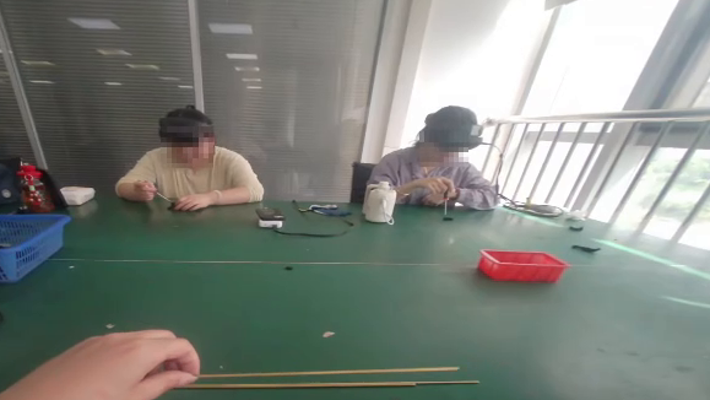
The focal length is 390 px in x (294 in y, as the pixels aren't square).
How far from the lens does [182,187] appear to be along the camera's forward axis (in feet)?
5.407

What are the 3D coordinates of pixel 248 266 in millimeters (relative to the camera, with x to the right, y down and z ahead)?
(-229, 186, 795)

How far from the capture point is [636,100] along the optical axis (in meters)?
2.075

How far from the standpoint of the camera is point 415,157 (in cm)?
176.6

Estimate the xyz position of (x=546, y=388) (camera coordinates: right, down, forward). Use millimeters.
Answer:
(460, 596, 905)

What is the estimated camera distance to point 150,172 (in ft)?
5.251

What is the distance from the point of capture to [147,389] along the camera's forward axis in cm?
19.5

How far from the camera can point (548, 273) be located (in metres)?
0.874

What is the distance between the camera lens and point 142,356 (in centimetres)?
19.7

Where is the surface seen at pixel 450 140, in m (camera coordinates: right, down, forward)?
(0.318, -0.256, 1.593)

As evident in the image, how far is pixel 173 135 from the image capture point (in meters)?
1.451

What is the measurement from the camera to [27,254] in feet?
2.083
